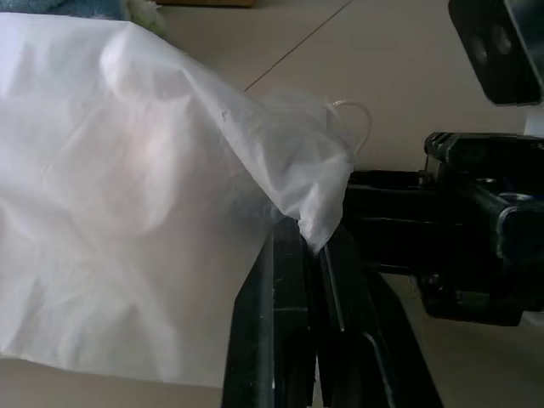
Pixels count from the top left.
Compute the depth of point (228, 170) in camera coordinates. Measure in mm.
It's 94 millimetres away.
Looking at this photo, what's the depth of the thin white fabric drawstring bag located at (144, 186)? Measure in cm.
I'd say 9.5 centimetres.
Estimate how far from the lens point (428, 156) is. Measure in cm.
Approximately 13.1 centimetres.
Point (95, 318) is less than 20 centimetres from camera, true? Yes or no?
yes
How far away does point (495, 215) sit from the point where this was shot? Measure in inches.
3.4 inches.
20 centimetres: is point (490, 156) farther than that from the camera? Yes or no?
no
